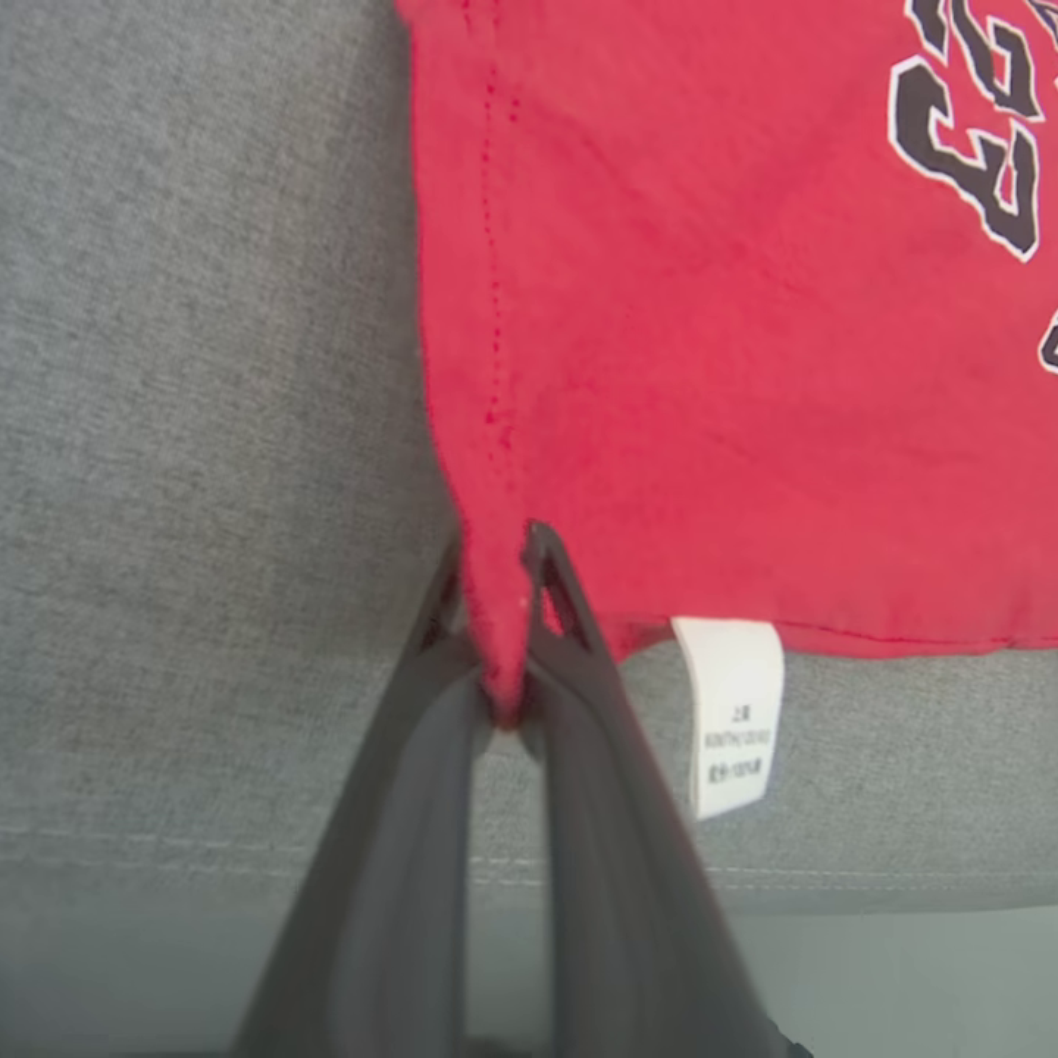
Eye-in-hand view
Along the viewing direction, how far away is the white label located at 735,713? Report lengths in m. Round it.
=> 0.12 metres
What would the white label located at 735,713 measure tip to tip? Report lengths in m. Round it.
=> 0.03 metres
